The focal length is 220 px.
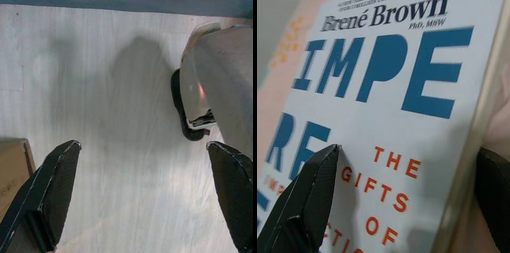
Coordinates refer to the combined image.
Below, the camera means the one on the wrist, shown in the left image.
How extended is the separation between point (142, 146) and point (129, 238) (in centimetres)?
31.3

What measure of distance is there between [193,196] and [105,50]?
1.585 ft

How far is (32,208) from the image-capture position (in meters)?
0.06

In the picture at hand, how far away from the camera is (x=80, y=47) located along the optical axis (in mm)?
564

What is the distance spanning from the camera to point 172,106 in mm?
577

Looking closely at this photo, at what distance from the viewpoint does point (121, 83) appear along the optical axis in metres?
0.58

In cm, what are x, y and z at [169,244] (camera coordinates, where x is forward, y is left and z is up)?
(68.1, -13.7, -37.8)

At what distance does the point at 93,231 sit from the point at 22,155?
323mm

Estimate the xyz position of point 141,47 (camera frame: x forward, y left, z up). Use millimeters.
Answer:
(553, -39, 205)

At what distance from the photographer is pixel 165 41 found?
544 mm

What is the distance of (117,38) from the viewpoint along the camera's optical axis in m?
0.55

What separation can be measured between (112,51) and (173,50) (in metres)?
0.16

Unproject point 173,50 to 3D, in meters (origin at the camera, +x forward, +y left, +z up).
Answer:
(0.548, -0.121, 0.194)

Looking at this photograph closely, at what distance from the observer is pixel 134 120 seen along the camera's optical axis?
59.2 centimetres

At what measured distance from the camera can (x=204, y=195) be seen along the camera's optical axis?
2.069 feet

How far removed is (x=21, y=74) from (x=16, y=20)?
13.5 cm

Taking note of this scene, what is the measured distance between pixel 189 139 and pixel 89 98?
0.966ft

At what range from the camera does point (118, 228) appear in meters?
0.68
